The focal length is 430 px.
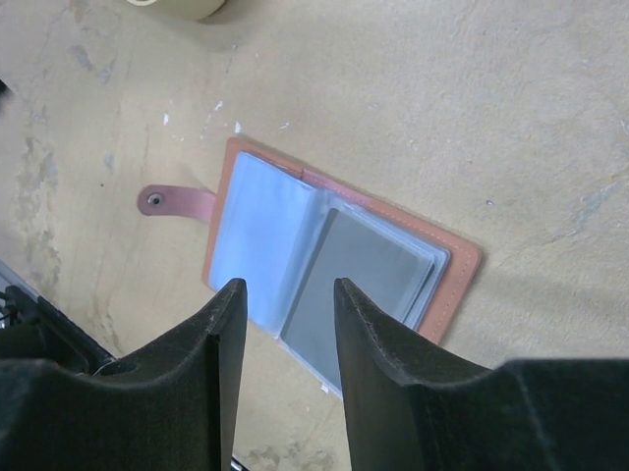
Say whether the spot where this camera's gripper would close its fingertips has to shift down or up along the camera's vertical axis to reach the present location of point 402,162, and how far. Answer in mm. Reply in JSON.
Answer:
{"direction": "up", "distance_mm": 52}

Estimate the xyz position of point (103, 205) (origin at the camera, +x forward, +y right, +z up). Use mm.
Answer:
(362, -184, 26)

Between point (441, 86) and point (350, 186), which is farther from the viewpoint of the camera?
point (350, 186)

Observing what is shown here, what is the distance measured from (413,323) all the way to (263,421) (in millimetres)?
141

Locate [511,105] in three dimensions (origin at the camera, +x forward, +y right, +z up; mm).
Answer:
(175, 79, 52)

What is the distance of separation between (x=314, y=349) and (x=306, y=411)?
0.050 m

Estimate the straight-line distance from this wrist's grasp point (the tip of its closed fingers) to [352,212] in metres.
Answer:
0.077

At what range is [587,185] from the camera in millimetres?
164

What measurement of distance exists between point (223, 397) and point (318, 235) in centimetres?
13.8

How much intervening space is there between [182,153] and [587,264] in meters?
0.244

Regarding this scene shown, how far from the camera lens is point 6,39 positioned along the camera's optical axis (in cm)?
43.3

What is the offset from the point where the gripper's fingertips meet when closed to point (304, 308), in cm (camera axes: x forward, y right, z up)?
(8.8, 0.3, -2.3)

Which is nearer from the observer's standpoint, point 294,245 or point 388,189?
point 388,189

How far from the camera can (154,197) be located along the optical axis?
26.8cm

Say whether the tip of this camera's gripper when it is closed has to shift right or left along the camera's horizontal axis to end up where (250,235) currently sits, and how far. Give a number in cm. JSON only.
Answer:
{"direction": "left", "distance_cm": 3.0}

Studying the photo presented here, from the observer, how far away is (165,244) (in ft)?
1.045

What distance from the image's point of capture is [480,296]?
0.192m

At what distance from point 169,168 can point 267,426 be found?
192 millimetres

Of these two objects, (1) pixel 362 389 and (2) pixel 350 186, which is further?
(2) pixel 350 186

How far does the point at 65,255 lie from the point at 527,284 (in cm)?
41.6

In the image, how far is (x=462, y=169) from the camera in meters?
0.189

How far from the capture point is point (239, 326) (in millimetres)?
121

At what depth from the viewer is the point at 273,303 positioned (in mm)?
251

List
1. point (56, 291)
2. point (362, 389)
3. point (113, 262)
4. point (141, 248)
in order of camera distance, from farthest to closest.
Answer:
point (56, 291)
point (113, 262)
point (141, 248)
point (362, 389)

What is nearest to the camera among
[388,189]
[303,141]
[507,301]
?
[507,301]

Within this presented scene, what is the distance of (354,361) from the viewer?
9.8cm

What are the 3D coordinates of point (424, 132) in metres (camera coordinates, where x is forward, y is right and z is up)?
(0.197, 0.049, 0.047)
